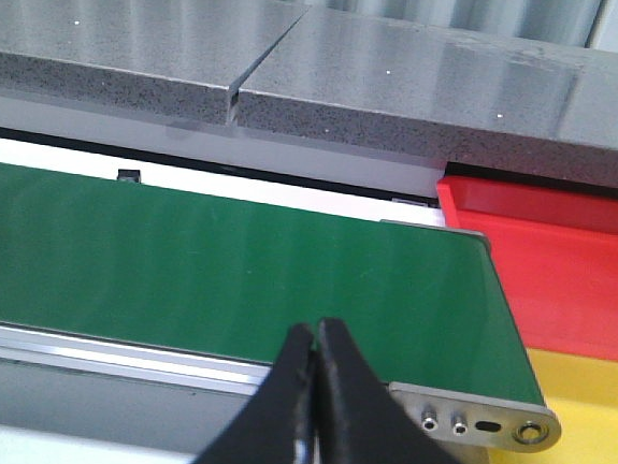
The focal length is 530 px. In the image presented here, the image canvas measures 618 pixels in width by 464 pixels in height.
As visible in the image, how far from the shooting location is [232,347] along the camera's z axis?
25.5 cm

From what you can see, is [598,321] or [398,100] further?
[398,100]

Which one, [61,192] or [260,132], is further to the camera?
[260,132]

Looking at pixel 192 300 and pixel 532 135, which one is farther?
pixel 532 135

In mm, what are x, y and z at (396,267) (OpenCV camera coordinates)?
(54, 22, 327)

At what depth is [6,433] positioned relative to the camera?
0.281m

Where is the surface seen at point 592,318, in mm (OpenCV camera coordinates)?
(224, 68, 421)

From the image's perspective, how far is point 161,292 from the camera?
28.1 centimetres

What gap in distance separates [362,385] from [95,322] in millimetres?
205

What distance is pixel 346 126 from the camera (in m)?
0.511

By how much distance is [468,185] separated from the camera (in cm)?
53.5

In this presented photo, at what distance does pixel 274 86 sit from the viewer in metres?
0.530

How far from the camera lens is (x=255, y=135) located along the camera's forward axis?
1.769 ft

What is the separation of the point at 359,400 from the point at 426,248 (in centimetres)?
27.8

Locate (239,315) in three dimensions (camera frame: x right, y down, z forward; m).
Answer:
(-0.036, 0.043, 0.274)

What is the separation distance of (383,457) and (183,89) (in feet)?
1.598

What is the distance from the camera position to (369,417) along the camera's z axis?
0.253 feet

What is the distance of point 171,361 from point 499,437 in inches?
6.15

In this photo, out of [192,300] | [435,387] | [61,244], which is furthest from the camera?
[61,244]

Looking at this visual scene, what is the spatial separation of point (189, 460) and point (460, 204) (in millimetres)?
374

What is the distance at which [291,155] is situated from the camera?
55.1 cm

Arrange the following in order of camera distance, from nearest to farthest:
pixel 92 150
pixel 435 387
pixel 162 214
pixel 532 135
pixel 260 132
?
pixel 435 387, pixel 162 214, pixel 532 135, pixel 260 132, pixel 92 150

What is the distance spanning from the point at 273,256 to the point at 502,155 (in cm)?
29.0
